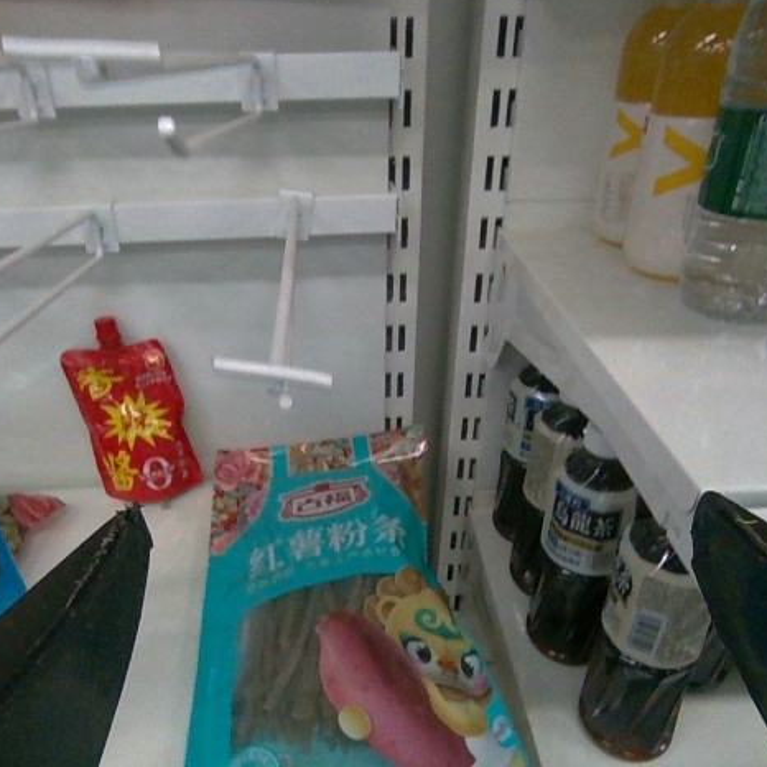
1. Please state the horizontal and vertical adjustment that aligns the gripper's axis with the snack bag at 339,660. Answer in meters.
left: 0.020 m, down: 0.285 m
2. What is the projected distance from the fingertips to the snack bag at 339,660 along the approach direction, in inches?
approx. 7.6 in
